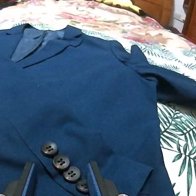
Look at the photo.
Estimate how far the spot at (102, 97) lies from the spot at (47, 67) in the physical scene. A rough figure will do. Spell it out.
five inches
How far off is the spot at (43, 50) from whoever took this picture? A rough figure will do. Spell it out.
twelve inches
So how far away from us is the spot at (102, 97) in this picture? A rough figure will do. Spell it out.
eight inches
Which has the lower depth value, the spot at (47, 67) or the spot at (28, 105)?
the spot at (28, 105)
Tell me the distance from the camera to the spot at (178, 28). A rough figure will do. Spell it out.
sixty-seven inches
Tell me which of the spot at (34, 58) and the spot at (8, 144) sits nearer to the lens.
the spot at (8, 144)
